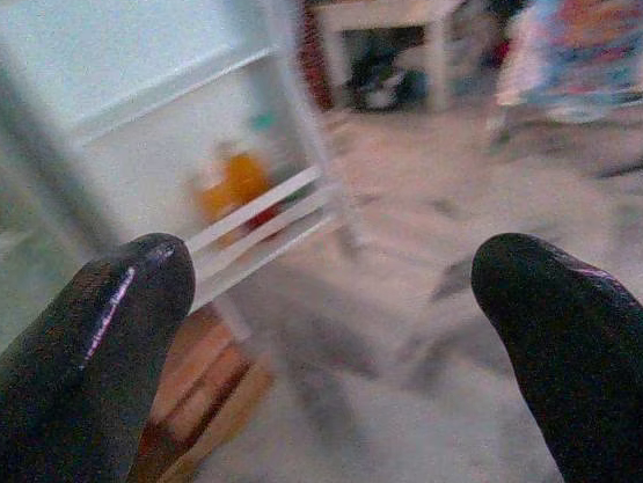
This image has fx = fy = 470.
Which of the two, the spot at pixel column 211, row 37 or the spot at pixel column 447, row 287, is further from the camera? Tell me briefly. the spot at pixel column 447, row 287
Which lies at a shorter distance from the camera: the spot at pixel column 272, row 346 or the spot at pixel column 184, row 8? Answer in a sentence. The spot at pixel column 184, row 8 is the nearer one.
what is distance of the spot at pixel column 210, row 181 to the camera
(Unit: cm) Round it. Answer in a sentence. It's roughly 74 cm from the lens.
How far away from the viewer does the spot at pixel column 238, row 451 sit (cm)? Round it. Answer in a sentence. That's 89 cm.
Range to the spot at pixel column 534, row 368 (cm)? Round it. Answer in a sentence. I'd say 9 cm.
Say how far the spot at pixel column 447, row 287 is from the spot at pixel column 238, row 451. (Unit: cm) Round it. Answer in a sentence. The distance is about 55 cm.
